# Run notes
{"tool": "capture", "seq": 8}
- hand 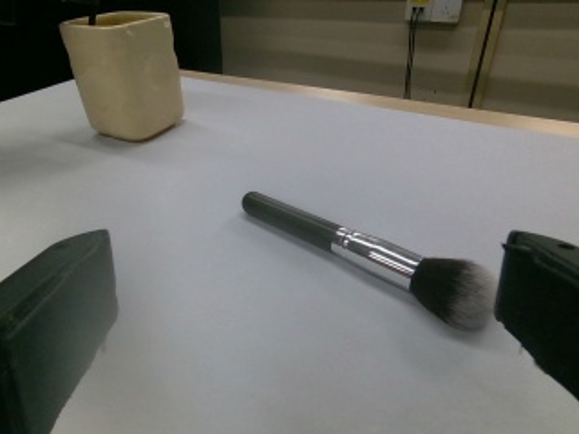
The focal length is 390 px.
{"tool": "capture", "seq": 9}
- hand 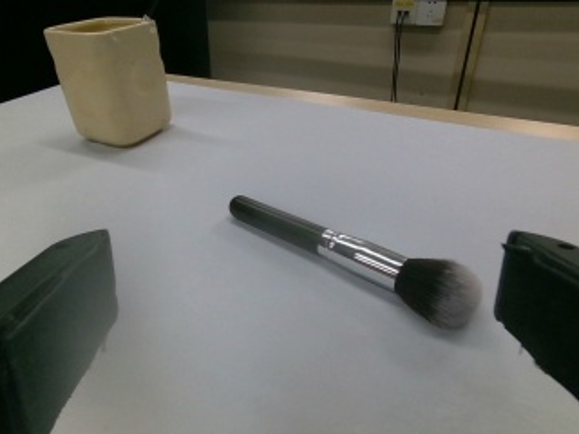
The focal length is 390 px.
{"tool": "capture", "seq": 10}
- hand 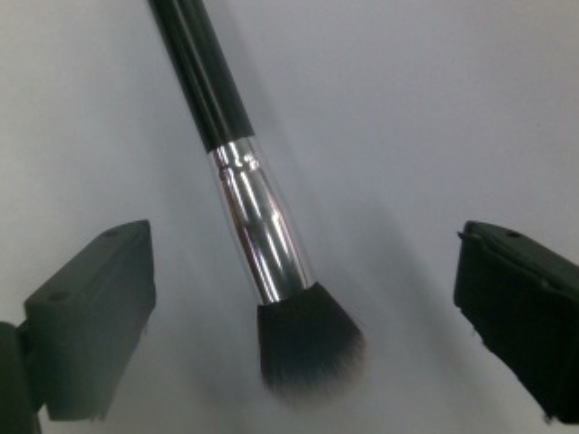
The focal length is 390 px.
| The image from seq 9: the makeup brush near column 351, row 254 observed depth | 8.8 inches. |
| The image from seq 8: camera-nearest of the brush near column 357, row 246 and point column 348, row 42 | The brush near column 357, row 246. |
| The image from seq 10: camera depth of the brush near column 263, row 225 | 4.8 inches. |
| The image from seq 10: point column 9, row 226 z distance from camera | 5.4 inches. |
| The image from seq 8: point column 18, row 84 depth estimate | 33.8 inches. |
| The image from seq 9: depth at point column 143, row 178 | 13.1 inches. |
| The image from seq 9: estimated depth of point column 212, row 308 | 8.3 inches. |
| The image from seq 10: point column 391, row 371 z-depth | 5.6 inches. |
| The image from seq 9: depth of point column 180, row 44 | 51.4 inches. |
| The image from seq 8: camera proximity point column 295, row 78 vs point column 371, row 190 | Point column 371, row 190. |
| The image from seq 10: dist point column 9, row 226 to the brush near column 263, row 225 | 3.7 inches. |
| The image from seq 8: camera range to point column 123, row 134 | 15.0 inches. |
